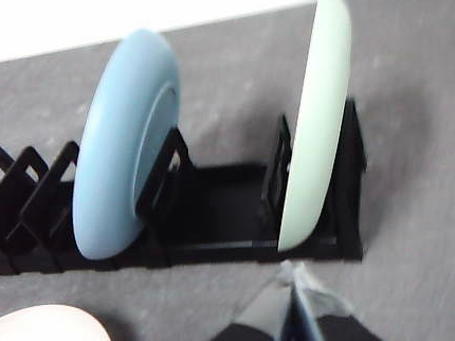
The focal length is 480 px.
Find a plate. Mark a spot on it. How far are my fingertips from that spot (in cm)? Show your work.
Where the fingertips would meet: pixel (293, 278), depth ≈ 13.4 cm
Plate: pixel (133, 108), depth ≈ 33.9 cm
Forward = object depth - fingertip depth = 33.9 - 13.4 = 20.5 cm
Right of the fingertips ≈ -11.4 cm
Down from the fingertips ≈ -8.2 cm
Total distance = √(forward² + right² + down²) = √(20.5² + (-11.4)² + (-8.2)²) = 24.8 cm
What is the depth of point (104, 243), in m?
0.372
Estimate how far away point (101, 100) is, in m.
0.320
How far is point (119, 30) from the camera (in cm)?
83.4
